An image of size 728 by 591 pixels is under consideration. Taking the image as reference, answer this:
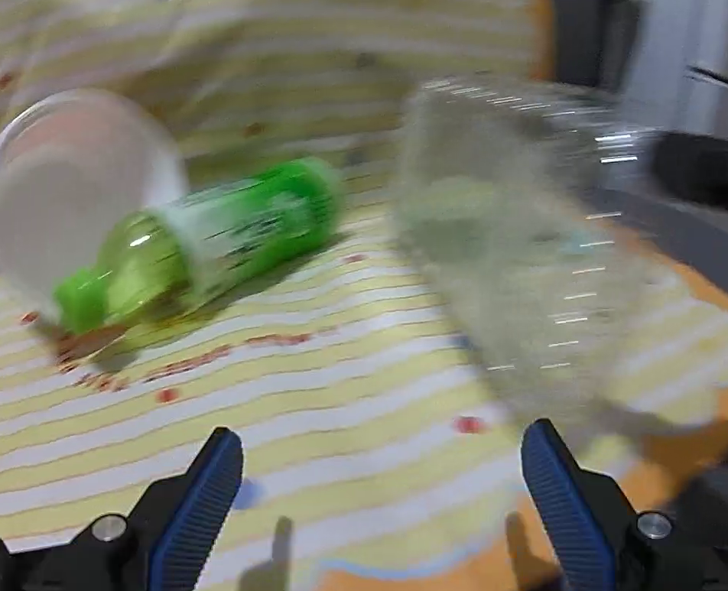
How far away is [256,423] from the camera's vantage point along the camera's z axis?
19.4 cm

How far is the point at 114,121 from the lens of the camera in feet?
0.887

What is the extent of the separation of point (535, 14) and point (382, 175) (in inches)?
9.26

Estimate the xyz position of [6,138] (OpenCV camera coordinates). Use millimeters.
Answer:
(-208, -93, 204)

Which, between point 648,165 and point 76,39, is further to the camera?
point 76,39

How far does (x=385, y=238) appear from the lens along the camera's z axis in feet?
1.165

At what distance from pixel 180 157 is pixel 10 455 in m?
0.243

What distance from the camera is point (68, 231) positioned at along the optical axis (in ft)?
0.851

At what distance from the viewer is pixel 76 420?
0.198 meters

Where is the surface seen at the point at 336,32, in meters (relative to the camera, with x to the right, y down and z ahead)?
(-0.023, -0.201, 0.320)

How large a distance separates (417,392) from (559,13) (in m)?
0.428

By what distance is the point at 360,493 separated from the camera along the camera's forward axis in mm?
166

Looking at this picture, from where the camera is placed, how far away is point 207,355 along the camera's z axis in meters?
0.234

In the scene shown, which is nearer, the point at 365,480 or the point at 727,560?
the point at 727,560

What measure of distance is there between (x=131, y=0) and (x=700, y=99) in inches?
27.02

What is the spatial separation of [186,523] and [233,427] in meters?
0.119

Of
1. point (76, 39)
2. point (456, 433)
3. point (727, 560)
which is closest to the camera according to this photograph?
point (727, 560)

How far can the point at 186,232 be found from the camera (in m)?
0.232

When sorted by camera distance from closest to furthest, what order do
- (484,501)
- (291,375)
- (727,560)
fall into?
(727,560) → (484,501) → (291,375)

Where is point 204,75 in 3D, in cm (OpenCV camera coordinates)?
(-11.6, -16.0, 30.2)

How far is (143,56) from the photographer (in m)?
0.279

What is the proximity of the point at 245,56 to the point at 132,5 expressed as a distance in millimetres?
97
